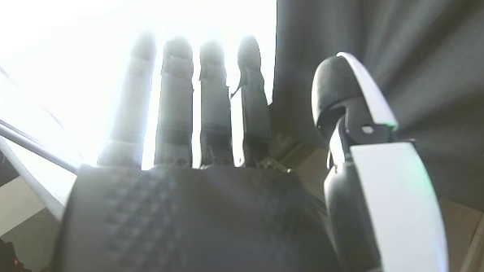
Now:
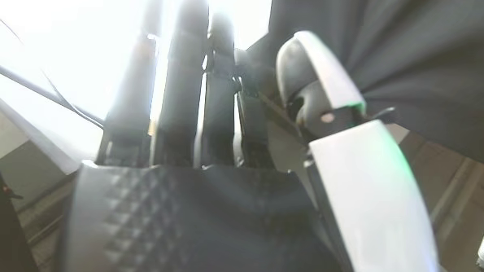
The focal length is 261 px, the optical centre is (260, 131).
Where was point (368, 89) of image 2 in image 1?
hidden
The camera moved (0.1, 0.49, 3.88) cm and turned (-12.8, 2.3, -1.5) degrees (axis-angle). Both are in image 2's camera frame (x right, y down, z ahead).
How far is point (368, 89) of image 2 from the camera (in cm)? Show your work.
Same point in image 1: hidden, so can't triangulate
Depth ~ 86.1 cm
